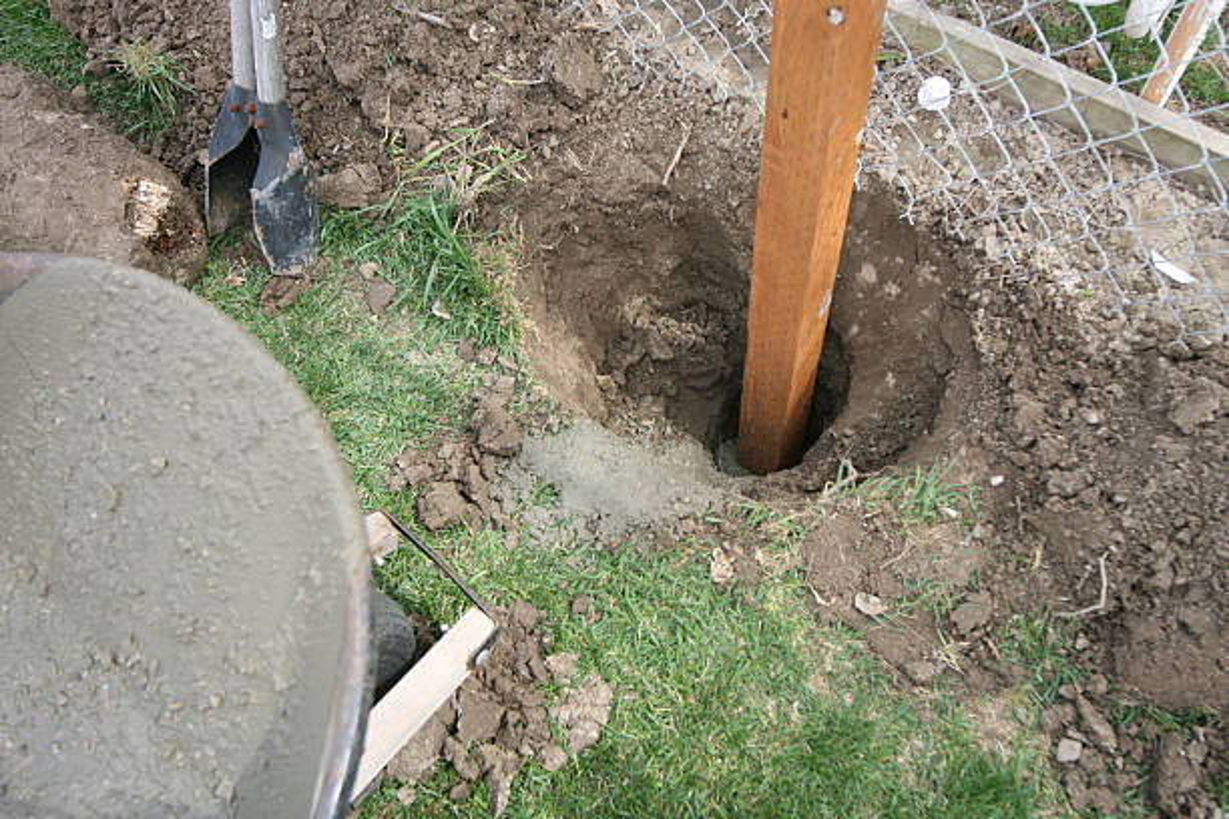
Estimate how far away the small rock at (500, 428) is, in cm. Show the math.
Edge pixels: (497, 402), (497, 456)
True size ≈ 14.5 cm
Size in the image = 456 - 402 = 54 px
Focal length ≈ 890 px
Depth = focal length × true size / size in the image = 890 × 14.5 / 54 = 239.0 cm
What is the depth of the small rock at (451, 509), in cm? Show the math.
Edge pixels: (416, 509), (477, 509)
True size ≈ 16.0 cm
Size in the image = 477 - 416 = 61 px
Depth = focal length × true size / size in the image = 890 × 16.0 / 61 = 233.4 cm
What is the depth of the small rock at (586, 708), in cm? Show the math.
Edge pixels: (557, 727), (613, 694)
True size ≈ 15.2 cm
Size in the image = √((613 - 557)² + (727 - 694)²) = 65 px
Depth = focal length × true size / size in the image = 890 × 15.2 / 65 = 208.1 cm
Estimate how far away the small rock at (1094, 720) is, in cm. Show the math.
Edge pixels: (1076, 696), (1115, 750)
True size ≈ 14.5 cm
Size in the image = √((1115 - 1076)² + (750 - 696)²) = 67 px
Depth = focal length × true size / size in the image = 890 × 14.5 / 67 = 192.6 cm
